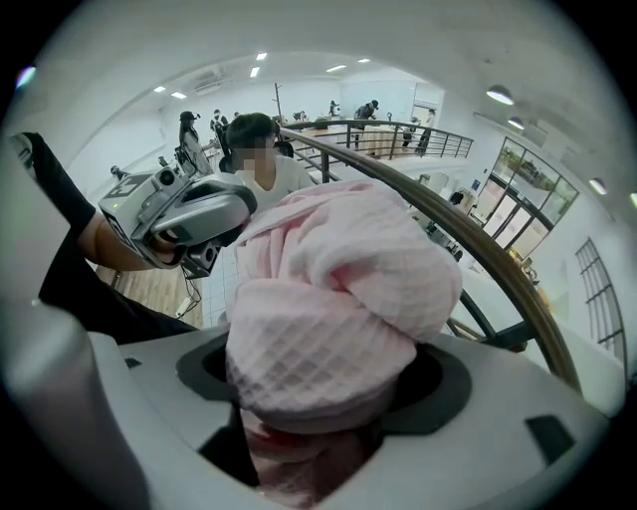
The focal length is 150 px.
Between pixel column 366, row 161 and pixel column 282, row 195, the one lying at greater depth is pixel column 282, row 195.
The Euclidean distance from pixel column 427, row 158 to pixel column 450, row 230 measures 4.75 metres.
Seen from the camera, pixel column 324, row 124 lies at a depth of 2.14 metres.
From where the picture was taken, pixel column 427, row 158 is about 3.34 metres away.
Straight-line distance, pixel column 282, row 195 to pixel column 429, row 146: 5.06 metres.
